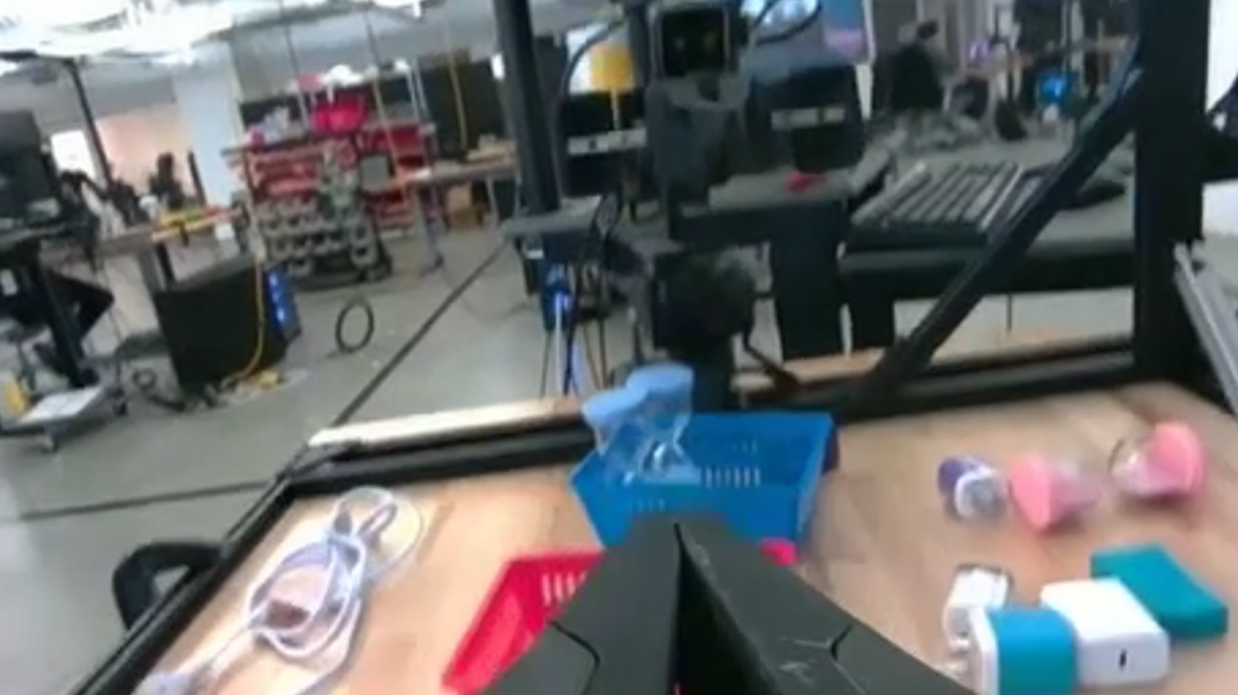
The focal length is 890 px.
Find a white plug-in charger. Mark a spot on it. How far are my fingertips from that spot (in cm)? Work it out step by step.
Where the fingertips would meet: at (676, 544), depth ~ 11.0 cm
White plug-in charger: at (1122, 639), depth ~ 37.7 cm
Forward = object depth - fingertip depth = 37.7 - 11.0 = 26.7 cm
Right of the fingertips ~ 21.7 cm
Down from the fingertips ~ 8.8 cm
Straight-line distance = sqrt(forward**2 + right**2 + down**2) = sqrt(26.7**2 + 21.7**2 + 8.8**2) = 35.5 cm
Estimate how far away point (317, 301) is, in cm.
543.8
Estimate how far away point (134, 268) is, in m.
4.567
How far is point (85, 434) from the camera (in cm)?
393.6
